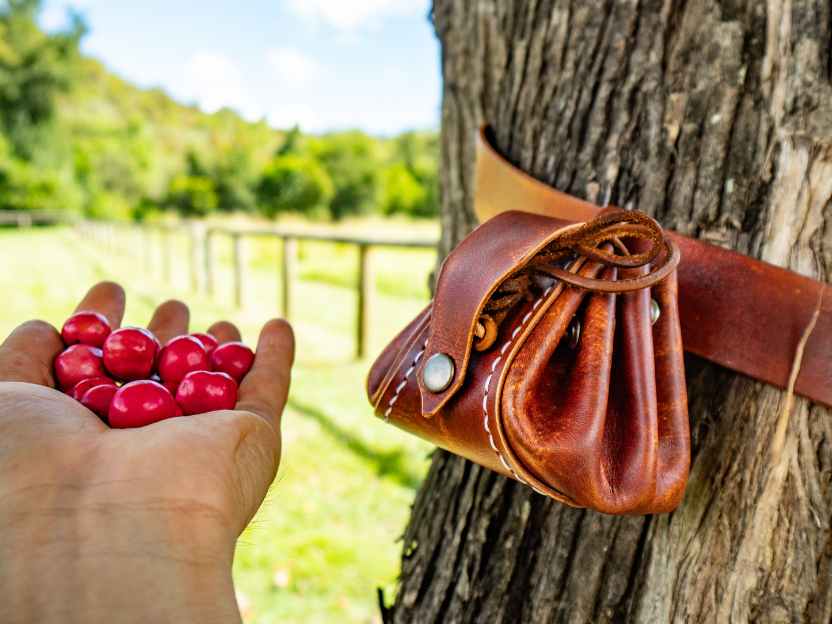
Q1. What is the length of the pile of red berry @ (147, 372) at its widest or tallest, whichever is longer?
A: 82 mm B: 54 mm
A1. A

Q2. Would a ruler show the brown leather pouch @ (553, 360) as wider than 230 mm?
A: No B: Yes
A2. A

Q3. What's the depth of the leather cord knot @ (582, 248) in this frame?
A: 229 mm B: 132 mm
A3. A

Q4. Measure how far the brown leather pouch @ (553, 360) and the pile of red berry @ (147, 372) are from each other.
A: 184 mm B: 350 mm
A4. A

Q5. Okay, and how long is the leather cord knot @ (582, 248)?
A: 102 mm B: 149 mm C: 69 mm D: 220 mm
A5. C

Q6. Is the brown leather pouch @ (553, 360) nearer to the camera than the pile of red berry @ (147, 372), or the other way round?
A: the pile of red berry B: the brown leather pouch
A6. B

